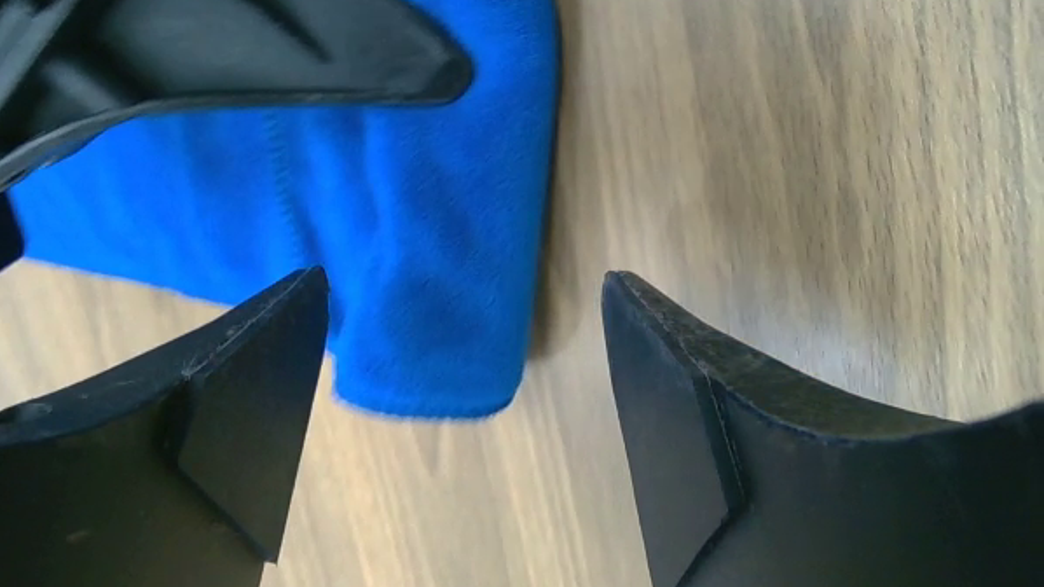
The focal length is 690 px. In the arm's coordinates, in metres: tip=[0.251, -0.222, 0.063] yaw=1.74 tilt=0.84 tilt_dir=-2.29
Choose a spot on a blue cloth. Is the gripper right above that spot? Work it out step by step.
Blue cloth: at (418, 201)
Going straight down, the gripper lands at: (569, 227)
Gap right in the image: about -0.034 m
Gap up in the image: about 0.007 m
Image right, in the arm's axes = (cos(yaw), sin(yaw)) = (cos(1.74), sin(1.74)) = (-0.168, 0.986)
Image up, in the arm's axes = (-sin(yaw), cos(yaw)) = (-0.986, -0.168)
Move = gap right * image right + gap up * image up = -0.034 * (-0.168, 0.986) + 0.007 * (-0.986, -0.168) = (-0.001, -0.035) m
New position = tip + move = (0.251, -0.222) + (-0.001, -0.035) = (0.250, -0.257) m
Distance to move = sqrt((-0.001)^2 + (-0.035)^2) = 0.035 m
Lined up (within 0.02 m)? 0.035 >= 0.02, so no
